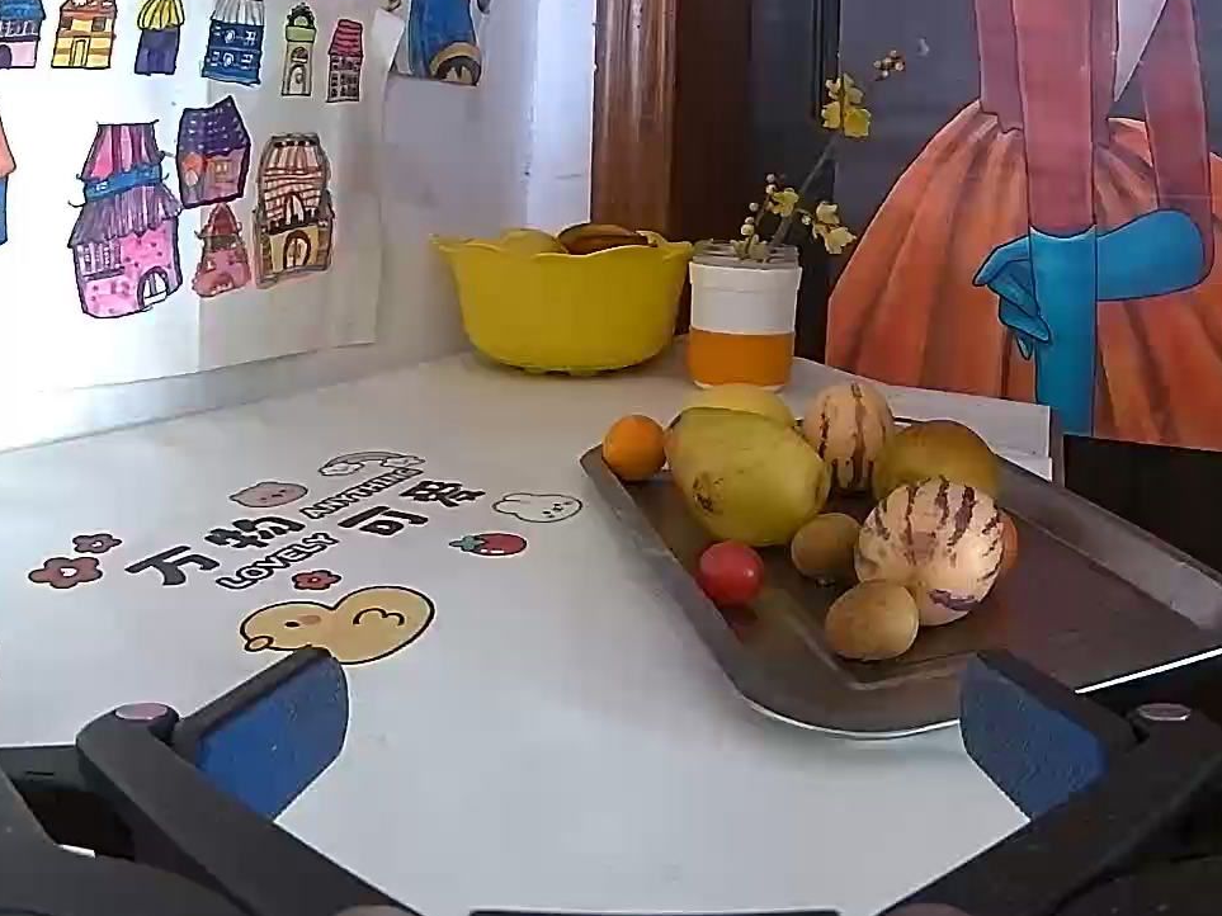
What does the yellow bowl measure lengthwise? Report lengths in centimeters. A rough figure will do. 17 centimetres
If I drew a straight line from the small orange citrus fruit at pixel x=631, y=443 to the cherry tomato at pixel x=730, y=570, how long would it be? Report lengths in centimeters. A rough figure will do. 15 centimetres
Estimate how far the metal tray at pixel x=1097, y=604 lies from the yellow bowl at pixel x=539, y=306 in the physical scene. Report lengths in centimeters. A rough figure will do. 46 centimetres
